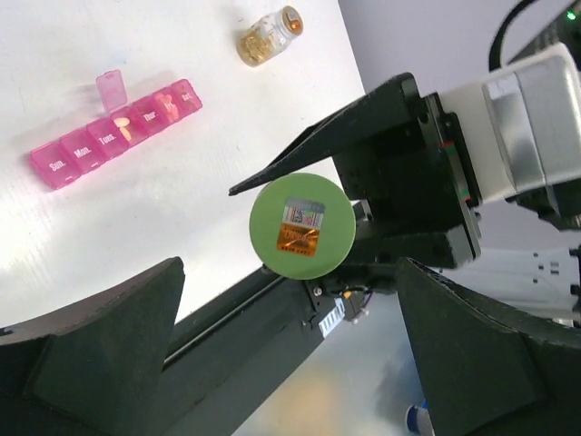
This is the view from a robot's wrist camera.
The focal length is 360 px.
For the green cap, is its width over 30 millimetres? Answer yes or no.
Answer:
yes
The bottle at x=275, y=31: how long? A rough figure will do. Tell me briefly.
Answer:
101 millimetres, roughly.
Which of the bottle at x=275, y=31 or the green cap is the shorter distance from the camera? Answer in a sentence.
Answer:
The green cap is nearer the lens.
